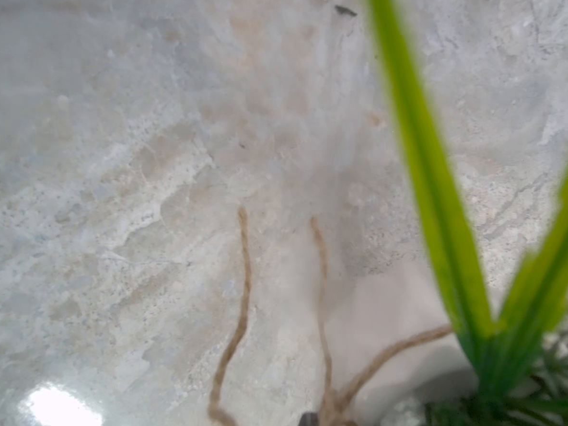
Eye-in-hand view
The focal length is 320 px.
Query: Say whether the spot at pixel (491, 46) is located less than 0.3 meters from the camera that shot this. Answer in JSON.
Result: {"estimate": true}
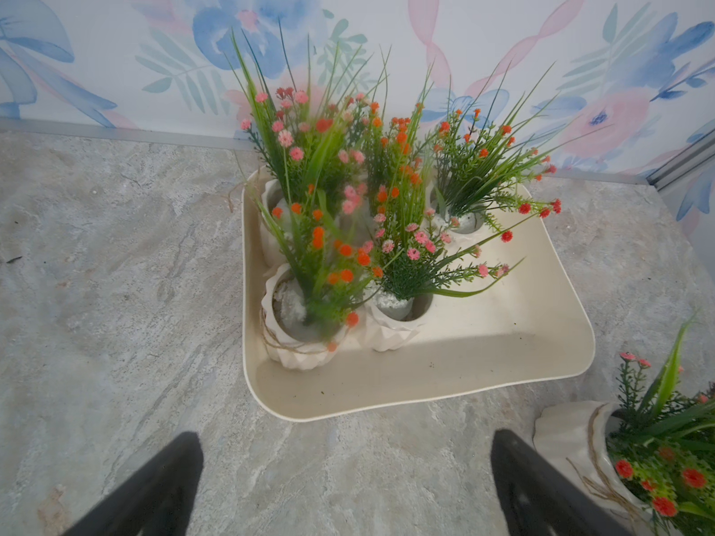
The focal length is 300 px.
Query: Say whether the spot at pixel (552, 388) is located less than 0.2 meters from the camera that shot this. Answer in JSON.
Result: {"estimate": false}
